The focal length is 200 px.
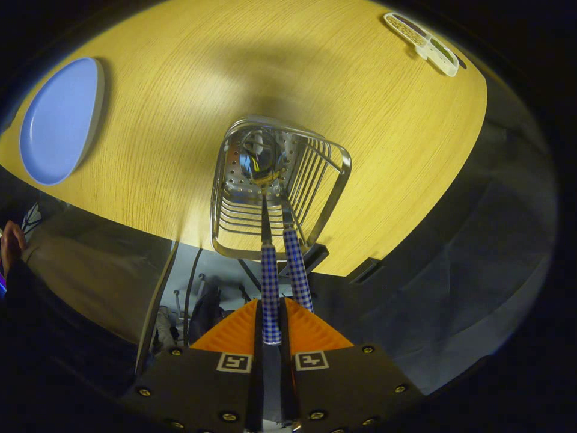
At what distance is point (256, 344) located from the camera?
0.075m

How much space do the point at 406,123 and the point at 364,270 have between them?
0.302 m

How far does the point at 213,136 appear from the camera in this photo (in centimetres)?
17.2

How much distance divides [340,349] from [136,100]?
0.275 meters

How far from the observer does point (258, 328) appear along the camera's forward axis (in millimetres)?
91

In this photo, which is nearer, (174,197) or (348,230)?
(174,197)

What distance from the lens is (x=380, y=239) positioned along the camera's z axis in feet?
1.051

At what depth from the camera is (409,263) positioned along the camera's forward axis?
0.341 meters

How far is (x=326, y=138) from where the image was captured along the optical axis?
19.5 cm

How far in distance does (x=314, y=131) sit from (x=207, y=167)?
0.122 meters

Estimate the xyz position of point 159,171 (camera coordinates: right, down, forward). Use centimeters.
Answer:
(-14.0, -6.0, 17.9)

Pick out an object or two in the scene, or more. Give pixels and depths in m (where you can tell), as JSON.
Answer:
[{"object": "blue plate", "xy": [59, 120]}, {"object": "blue-and-white checked handle", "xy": [270, 282], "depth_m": 0.125}, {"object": "shiny spoon bowl", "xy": [258, 160], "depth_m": 0.191}, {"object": "wire cutlery holder", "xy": [279, 186]}]

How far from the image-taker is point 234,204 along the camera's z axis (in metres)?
0.220

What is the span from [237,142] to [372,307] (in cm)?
45.0

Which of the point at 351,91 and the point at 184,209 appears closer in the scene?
the point at 351,91

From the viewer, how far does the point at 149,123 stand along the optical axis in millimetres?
142

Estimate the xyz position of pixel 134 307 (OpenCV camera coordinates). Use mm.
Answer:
(-264, 180, 227)

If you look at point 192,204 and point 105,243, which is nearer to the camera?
point 192,204
